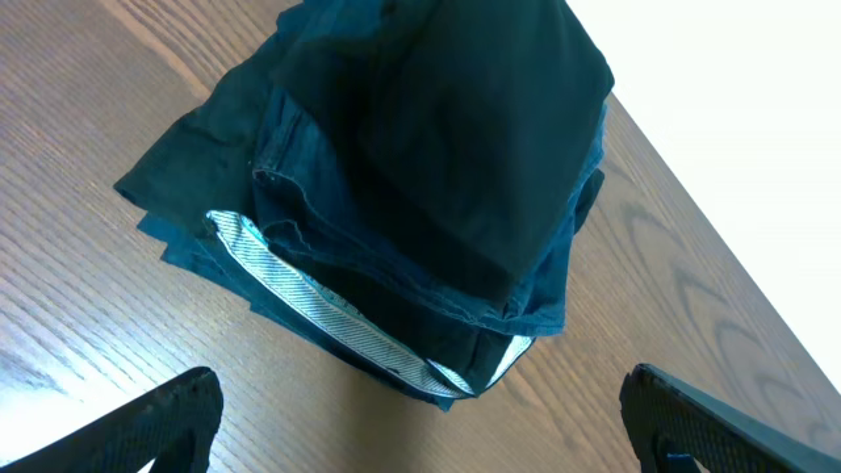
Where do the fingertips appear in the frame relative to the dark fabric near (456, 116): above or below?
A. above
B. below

B

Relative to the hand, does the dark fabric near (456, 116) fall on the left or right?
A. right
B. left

A

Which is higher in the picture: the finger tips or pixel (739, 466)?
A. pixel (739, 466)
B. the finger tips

B

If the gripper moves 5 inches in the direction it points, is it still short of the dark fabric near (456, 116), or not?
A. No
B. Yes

B

